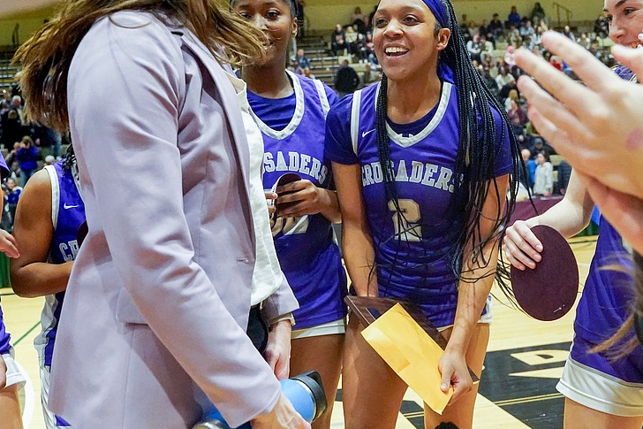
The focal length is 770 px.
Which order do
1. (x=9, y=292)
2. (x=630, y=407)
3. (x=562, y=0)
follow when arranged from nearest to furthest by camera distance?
1. (x=630, y=407)
2. (x=9, y=292)
3. (x=562, y=0)

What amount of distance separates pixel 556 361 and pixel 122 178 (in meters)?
4.62

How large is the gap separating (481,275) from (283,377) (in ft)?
3.33

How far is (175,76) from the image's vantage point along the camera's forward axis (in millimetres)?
1368

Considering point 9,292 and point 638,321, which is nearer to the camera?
point 638,321

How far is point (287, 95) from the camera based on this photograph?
2978mm

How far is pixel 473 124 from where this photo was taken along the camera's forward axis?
259 centimetres

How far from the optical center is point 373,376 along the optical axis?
256 centimetres

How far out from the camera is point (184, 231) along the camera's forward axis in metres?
1.30

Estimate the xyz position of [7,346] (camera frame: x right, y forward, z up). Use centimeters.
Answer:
(-112, 281, -47)

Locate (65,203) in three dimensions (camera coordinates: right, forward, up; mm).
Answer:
(-801, 2441, 37)

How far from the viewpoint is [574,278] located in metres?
2.07

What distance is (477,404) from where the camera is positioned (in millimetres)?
4471

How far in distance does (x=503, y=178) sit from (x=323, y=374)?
0.93 metres

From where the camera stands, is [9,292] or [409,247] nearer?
[409,247]

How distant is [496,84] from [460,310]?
48.0 ft

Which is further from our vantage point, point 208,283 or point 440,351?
point 440,351

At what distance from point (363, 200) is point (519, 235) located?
0.74 metres

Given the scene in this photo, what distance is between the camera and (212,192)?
4.64ft

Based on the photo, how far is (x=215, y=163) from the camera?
1.42 meters

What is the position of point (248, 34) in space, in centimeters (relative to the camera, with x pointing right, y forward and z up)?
(-17, 178, 41)

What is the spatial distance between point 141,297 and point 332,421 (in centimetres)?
344

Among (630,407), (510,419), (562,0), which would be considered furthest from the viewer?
(562,0)
